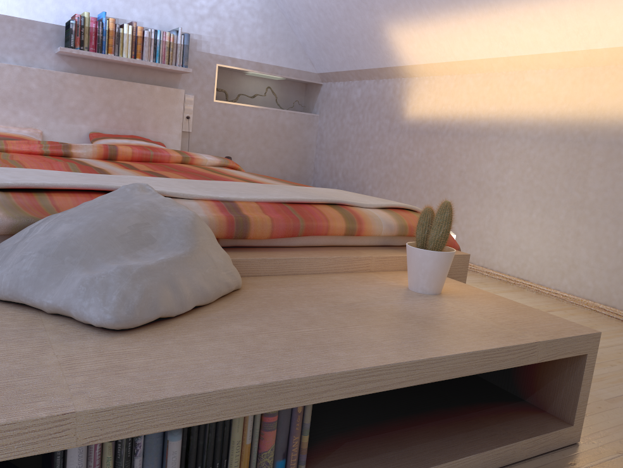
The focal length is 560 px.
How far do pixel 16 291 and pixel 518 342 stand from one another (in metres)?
1.08

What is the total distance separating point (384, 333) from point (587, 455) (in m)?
0.66

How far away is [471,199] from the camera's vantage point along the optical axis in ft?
11.8

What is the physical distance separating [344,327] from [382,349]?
135mm

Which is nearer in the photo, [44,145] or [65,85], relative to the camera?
[44,145]

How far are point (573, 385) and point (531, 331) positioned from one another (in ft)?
0.73

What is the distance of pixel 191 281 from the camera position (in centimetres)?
123

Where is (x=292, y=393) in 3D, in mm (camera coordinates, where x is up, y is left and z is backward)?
(-270, 32, -948)

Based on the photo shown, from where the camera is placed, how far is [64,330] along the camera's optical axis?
1.04m

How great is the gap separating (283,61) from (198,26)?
79cm

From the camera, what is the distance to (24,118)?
380 centimetres

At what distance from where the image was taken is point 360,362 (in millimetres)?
1047

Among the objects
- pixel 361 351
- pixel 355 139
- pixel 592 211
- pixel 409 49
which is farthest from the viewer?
pixel 355 139

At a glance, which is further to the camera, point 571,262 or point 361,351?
point 571,262

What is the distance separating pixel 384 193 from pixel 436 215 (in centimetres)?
275

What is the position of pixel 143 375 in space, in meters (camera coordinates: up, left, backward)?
(-0.23, 0.27, -0.89)

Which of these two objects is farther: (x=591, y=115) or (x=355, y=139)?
(x=355, y=139)

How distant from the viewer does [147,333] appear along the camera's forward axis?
1.08 meters

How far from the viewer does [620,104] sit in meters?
2.79

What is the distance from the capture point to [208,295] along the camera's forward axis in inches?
50.0

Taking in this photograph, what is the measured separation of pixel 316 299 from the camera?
4.71ft

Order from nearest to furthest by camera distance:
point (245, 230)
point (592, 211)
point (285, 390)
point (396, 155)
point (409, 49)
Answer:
point (285, 390), point (245, 230), point (592, 211), point (409, 49), point (396, 155)

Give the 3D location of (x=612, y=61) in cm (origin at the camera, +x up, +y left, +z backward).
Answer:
(86, -150, -281)
